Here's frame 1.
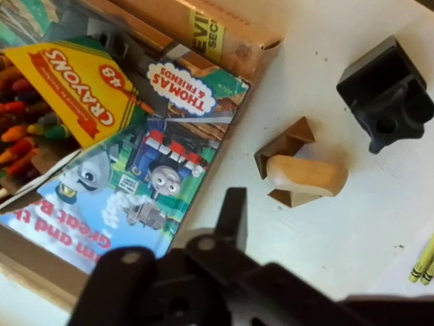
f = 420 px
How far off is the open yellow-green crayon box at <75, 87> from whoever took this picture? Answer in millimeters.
About 292 mm
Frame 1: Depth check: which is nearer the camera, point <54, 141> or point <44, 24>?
Point <54, 141>
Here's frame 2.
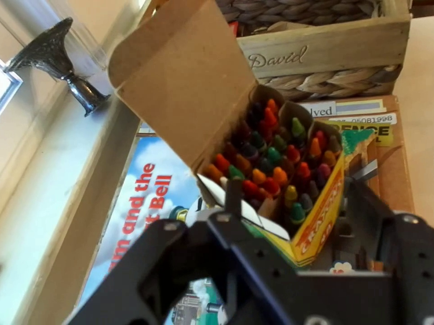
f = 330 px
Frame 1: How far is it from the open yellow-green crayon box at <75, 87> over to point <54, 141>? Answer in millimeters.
About 42 mm
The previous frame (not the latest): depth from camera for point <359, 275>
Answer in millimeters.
About 409 mm
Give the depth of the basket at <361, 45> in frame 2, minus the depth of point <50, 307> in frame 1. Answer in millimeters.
-170 mm
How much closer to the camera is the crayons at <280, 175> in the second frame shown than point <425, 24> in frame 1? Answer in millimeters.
108 mm
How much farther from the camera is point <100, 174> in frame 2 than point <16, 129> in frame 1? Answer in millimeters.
126 mm
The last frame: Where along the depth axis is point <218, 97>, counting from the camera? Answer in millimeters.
About 183 mm
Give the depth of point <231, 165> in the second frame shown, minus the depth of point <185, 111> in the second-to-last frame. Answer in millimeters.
-140 mm
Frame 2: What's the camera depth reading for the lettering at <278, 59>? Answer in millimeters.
About 329 mm
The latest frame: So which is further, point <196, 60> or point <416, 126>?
Point <416, 126>
